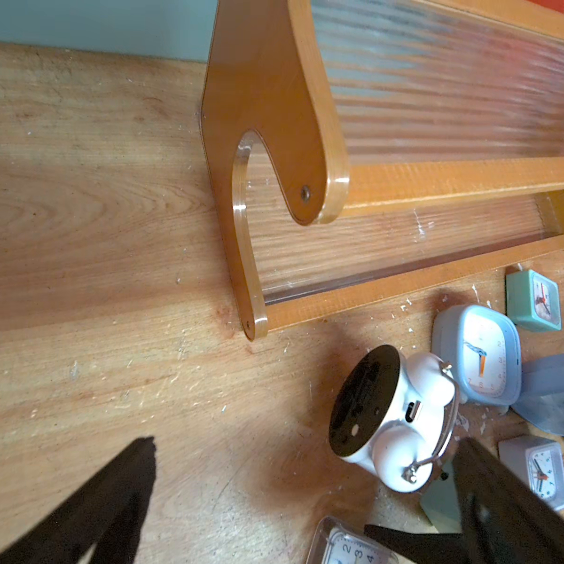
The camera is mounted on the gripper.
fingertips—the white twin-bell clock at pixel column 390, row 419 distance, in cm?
12.9cm
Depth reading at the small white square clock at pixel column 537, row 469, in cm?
32.9cm
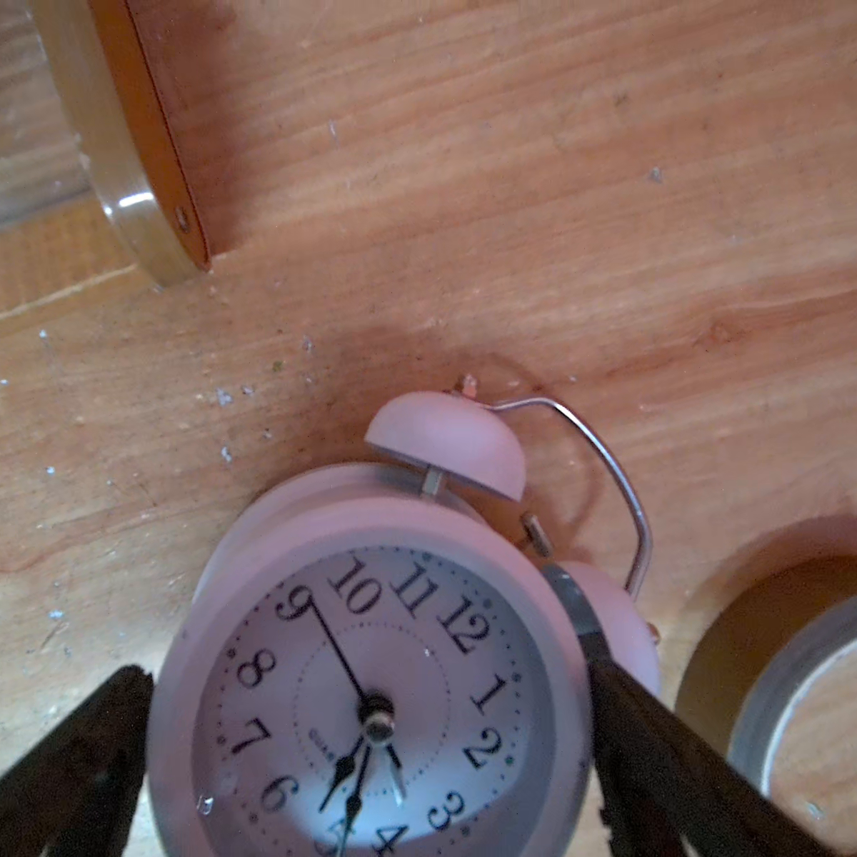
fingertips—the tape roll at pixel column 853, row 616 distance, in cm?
12.1cm
